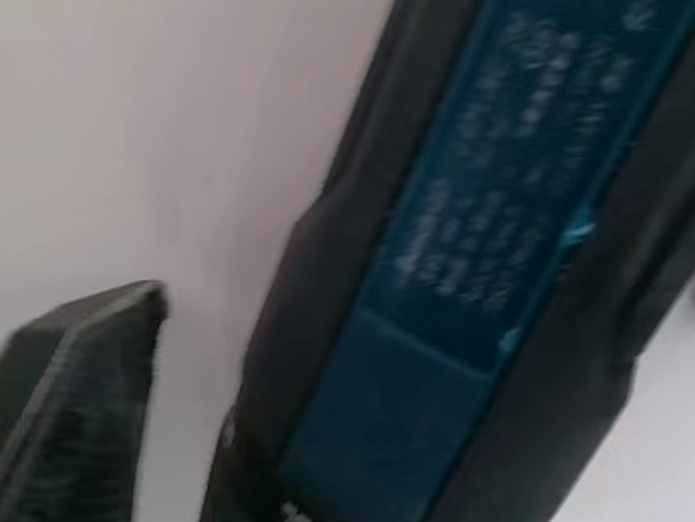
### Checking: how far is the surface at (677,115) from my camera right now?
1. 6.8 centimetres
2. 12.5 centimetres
1. 6.8 centimetres

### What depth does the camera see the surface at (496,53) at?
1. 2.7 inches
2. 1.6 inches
1. 2.7 inches

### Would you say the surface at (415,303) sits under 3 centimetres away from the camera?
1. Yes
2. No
2. No

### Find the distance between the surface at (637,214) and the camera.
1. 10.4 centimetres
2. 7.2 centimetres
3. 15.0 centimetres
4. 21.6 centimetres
2. 7.2 centimetres

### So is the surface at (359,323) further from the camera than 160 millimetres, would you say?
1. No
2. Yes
1. No

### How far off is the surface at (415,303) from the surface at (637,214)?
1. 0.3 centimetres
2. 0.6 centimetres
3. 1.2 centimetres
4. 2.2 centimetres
4. 2.2 centimetres

